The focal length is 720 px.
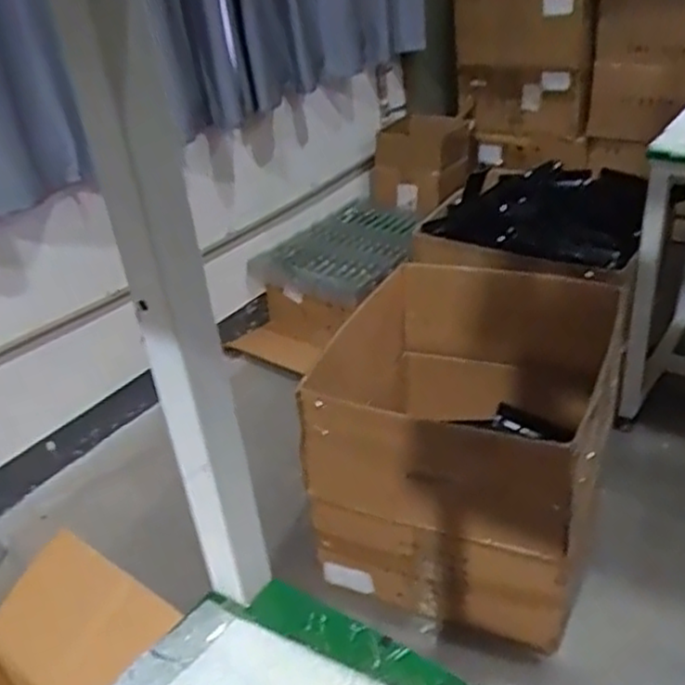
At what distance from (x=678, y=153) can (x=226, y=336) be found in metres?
1.570

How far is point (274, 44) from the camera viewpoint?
250.1cm

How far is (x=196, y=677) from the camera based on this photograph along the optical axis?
586 mm

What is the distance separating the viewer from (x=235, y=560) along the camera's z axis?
0.641 meters

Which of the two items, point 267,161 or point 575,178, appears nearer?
point 575,178

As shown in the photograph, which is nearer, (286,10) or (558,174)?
(558,174)

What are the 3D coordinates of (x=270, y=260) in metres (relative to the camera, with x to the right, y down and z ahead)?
(-0.255, -0.291, 2.564)

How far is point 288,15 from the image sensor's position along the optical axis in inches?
100.02

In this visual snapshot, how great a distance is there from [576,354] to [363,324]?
518mm

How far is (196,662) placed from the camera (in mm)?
597

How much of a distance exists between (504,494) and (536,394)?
0.554 meters

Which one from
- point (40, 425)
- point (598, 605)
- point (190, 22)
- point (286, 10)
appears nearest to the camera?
point (598, 605)

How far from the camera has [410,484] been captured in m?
1.376

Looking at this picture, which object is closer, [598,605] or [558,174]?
[598,605]

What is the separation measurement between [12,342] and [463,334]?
3.848ft

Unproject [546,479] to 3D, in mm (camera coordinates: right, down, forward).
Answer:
(345, 232, 1225)

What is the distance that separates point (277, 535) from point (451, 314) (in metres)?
0.733

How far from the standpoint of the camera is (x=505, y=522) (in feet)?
4.343

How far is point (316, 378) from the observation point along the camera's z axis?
4.757 ft

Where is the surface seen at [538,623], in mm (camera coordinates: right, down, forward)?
(381, 545, 1403)

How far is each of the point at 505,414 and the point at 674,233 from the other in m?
0.817

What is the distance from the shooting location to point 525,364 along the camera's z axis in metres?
1.793

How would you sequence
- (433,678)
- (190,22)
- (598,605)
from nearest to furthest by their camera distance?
(433,678) < (598,605) < (190,22)
